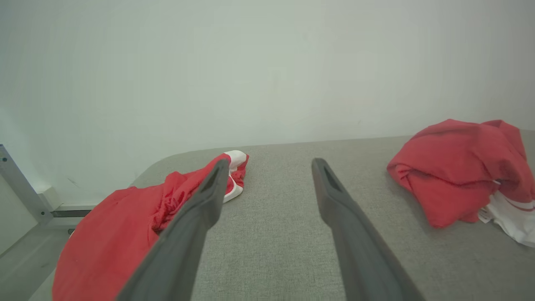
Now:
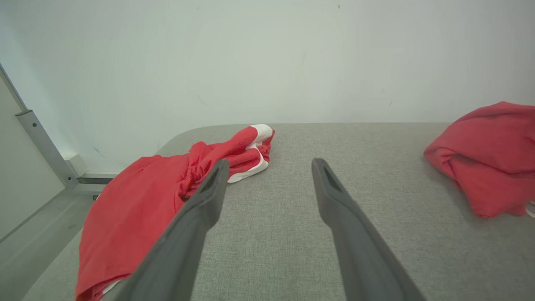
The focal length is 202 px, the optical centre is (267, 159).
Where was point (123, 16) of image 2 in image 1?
[97, 49]
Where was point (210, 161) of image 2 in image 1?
[183, 192]
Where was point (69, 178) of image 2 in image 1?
[42, 213]
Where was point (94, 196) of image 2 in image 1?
[70, 230]
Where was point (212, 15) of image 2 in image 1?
[186, 47]
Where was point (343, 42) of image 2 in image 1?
[310, 68]
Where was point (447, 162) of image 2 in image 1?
[405, 177]
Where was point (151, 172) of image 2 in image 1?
[126, 205]
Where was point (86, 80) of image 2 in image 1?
[60, 111]
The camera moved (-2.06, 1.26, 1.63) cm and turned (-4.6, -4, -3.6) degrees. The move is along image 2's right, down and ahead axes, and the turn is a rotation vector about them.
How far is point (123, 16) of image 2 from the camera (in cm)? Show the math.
Match in image 1: (97, 49)
Lens distortion: too large to triangulate
Depth by eye ~ 53.3 cm
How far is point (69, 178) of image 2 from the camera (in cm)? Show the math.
Match in image 1: (42, 213)
Lens distortion: too large to triangulate
Depth by eye ~ 70.6 cm
